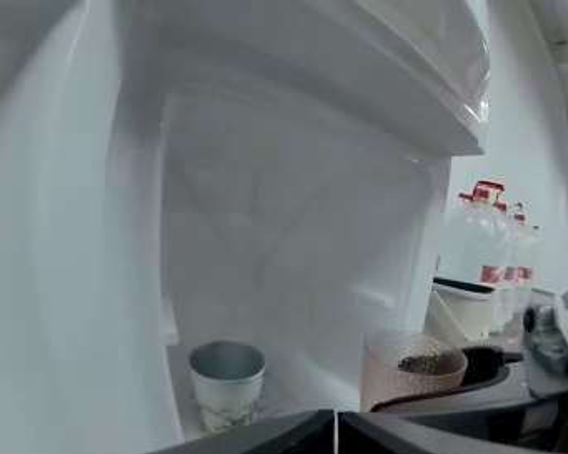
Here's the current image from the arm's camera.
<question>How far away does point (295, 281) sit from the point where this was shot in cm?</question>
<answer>35.2 centimeters</answer>
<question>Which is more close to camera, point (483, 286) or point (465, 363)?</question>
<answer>point (465, 363)</answer>
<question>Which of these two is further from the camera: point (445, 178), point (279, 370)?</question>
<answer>point (279, 370)</answer>
